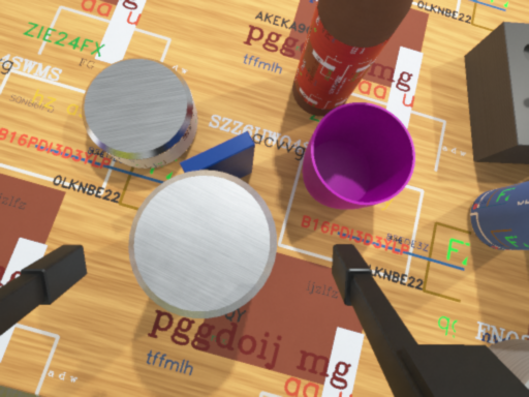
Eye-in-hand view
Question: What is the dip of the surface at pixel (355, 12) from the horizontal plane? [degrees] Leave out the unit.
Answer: 68

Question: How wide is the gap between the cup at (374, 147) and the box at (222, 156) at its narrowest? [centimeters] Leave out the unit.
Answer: 3.8

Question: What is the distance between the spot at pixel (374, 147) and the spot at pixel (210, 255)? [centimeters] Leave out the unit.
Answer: 17.5

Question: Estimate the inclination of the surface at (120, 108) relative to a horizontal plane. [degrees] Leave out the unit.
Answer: 0

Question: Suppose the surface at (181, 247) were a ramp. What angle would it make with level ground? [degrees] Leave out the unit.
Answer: 0

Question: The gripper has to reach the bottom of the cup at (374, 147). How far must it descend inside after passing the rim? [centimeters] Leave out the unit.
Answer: 6.0

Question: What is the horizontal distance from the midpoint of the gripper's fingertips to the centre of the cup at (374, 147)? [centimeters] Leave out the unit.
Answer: 11.8

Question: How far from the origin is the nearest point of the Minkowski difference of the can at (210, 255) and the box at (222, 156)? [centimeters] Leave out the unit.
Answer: 0.6

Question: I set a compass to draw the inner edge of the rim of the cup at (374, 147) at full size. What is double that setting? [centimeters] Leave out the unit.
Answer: 7.0

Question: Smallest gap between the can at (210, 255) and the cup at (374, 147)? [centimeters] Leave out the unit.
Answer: 4.5

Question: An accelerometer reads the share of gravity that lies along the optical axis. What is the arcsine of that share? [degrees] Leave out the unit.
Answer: 80

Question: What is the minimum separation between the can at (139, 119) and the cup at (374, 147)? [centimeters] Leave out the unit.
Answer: 9.3

